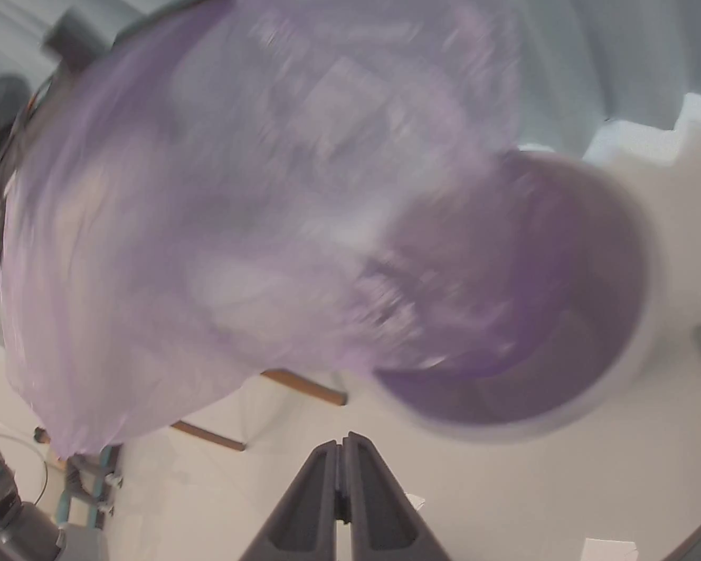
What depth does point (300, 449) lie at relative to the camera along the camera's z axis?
1.620ft

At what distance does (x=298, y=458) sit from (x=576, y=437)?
1.602 feet

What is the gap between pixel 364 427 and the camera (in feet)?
1.397

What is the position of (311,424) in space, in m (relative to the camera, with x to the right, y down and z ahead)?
(-0.081, 0.295, 0.512)

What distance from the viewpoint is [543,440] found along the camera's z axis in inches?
9.54

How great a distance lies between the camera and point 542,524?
186mm

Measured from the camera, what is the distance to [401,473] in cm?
33.5

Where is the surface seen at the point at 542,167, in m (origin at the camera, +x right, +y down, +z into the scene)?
(0.151, -0.092, 0.182)

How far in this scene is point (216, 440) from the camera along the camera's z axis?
591mm

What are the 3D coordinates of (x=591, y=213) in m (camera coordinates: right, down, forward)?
(0.193, -0.058, 0.174)

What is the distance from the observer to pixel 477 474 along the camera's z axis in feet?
0.888

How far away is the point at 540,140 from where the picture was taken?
42.6 centimetres

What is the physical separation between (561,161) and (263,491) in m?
0.744

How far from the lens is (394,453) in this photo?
0.362 m
